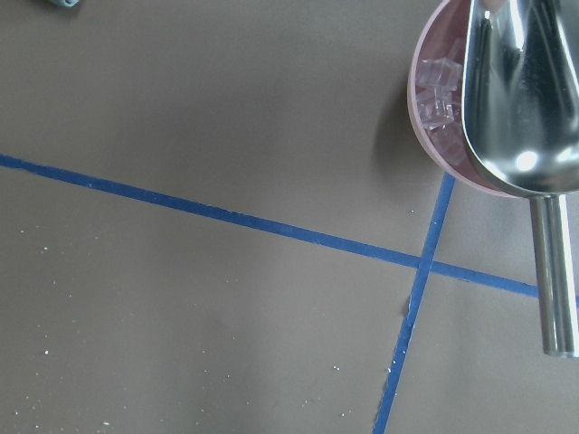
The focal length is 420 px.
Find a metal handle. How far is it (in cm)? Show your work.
Position in the image: (557, 305)
Edges: (548, 196), (562, 356)
Span in the image = sqrt((562 - 548)**2 + (356 - 196)**2) = 161 px
Physical span ~ 9.2 cm
Distance = focal length * physical span / span in the image = 420 * 9.2 / 161 = 24.0 cm
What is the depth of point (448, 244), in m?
0.348
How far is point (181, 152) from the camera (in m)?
0.344
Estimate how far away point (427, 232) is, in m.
0.347
